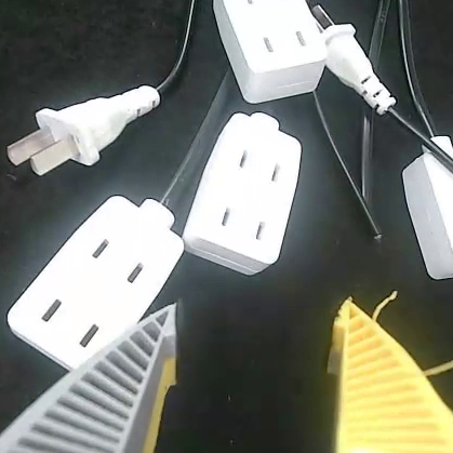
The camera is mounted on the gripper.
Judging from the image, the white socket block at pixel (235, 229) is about 5.6 cm long.
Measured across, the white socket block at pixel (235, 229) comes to 3.0 cm.
